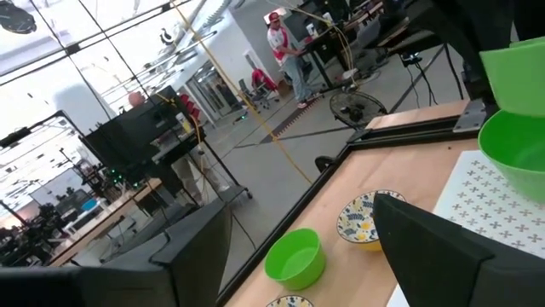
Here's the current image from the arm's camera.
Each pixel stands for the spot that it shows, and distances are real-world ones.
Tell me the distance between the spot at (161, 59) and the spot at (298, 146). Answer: They're about 2.93 m apart.
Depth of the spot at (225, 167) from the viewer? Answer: That's 3.41 m.
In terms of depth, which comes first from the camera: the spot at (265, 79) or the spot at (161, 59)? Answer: I'd say the spot at (161, 59).
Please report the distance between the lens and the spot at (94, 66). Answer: Depth: 3.85 m.
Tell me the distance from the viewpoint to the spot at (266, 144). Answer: Close to 4.59 m.
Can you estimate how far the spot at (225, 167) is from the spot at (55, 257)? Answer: Around 1.81 m.
